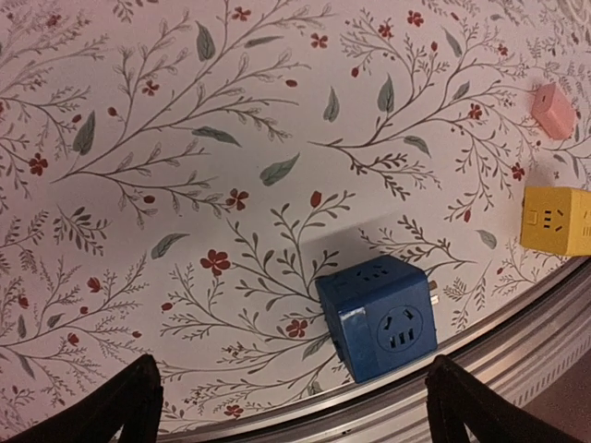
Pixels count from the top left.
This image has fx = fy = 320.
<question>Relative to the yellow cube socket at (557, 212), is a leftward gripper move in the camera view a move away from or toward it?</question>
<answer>Away from.</answer>
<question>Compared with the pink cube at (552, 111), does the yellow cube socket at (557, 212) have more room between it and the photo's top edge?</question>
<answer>Yes.</answer>
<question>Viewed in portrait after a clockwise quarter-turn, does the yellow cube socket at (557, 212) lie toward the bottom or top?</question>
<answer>Bottom.</answer>
